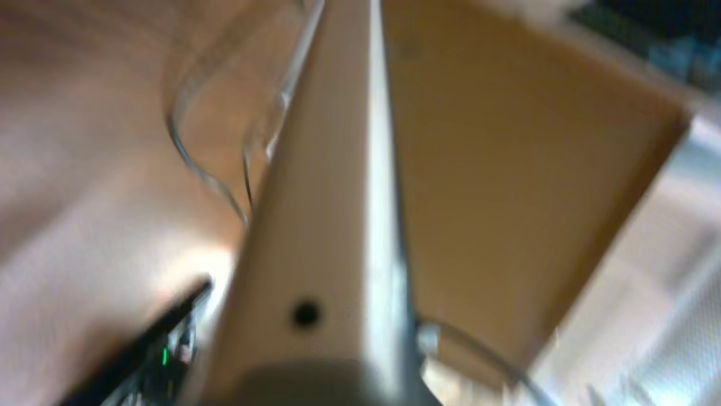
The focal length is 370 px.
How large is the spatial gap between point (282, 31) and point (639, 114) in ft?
2.601

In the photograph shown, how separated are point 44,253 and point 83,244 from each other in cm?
3.1

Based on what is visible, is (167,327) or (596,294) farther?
(596,294)

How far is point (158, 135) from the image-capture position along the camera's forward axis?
0.874ft

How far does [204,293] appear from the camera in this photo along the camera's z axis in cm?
57.2

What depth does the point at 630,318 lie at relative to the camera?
7.763ft

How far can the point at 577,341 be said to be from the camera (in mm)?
2604

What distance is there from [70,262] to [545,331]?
38.55 inches

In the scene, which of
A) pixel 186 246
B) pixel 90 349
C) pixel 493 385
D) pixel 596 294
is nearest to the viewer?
pixel 90 349

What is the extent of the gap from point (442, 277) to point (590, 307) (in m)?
2.219

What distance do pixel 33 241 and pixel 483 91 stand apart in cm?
80.5

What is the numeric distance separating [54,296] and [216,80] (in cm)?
19.9

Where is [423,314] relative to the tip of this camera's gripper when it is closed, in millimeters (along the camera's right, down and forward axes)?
(159, 245, 831)

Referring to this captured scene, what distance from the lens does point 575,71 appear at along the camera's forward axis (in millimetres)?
776

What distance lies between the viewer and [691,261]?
2116mm

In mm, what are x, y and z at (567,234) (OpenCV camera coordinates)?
(489, 71, 861)

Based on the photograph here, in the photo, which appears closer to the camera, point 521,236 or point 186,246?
point 186,246

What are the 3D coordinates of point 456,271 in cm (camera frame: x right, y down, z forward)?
(23.5, 16.5, 89.6)

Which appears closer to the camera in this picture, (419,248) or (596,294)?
(419,248)

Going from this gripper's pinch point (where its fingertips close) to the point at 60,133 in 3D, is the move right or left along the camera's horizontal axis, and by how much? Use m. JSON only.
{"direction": "left", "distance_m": 0.151}

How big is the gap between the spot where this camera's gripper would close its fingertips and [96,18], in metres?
0.190

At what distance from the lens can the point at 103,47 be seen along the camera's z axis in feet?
0.600

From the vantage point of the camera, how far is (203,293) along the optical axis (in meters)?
0.570

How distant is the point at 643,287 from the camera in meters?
2.308

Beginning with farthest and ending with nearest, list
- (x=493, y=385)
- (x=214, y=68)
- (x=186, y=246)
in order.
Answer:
(x=493, y=385)
(x=186, y=246)
(x=214, y=68)

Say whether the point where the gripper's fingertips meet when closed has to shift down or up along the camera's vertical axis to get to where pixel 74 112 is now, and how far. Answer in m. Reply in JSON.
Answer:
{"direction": "up", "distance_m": 0.081}

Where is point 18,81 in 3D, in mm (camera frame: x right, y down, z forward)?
(-142, -51, 151)
